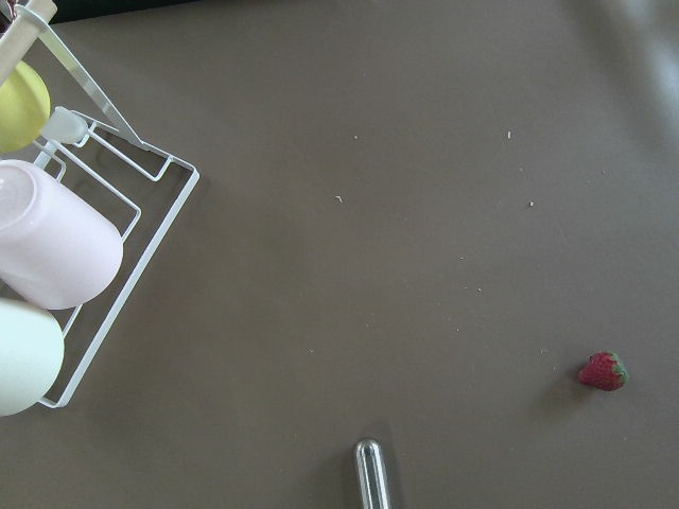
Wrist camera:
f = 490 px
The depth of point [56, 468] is 38.8 centimeters.
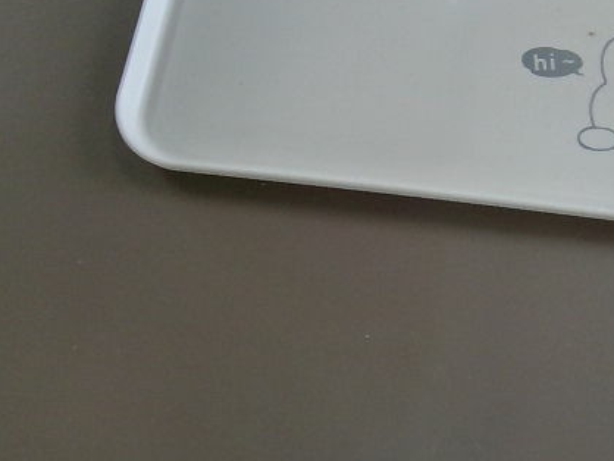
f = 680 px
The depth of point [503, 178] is 30.5 centimeters.
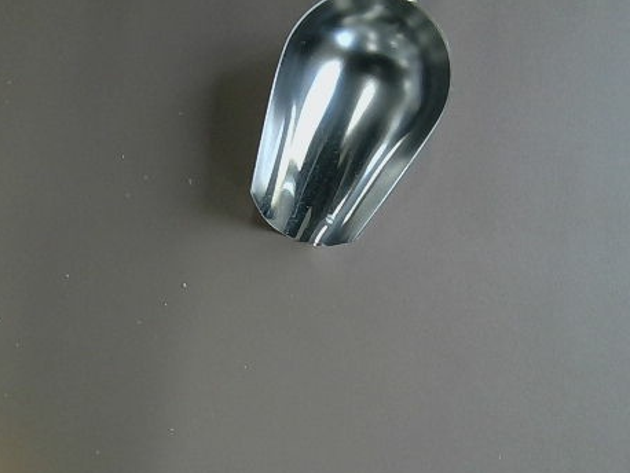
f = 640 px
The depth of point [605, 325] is 39.7 centimeters.
